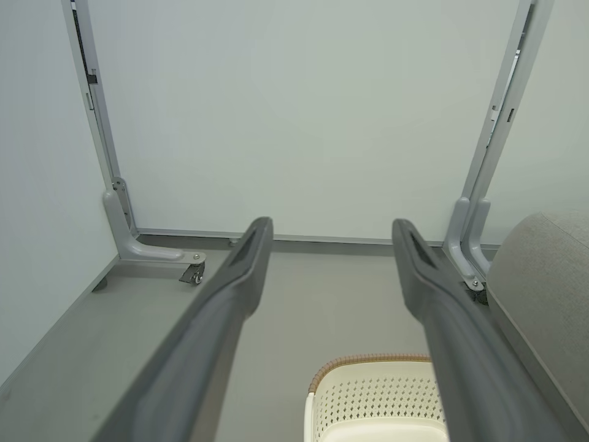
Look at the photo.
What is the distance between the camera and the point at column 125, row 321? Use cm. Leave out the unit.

74.1

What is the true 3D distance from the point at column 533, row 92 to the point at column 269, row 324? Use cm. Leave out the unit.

88.5

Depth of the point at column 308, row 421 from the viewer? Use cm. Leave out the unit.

38.5

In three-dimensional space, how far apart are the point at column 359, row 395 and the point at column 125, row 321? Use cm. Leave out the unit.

55.9

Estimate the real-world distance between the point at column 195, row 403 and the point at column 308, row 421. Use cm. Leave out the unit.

39.6

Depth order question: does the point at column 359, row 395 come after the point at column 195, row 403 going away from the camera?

Yes.

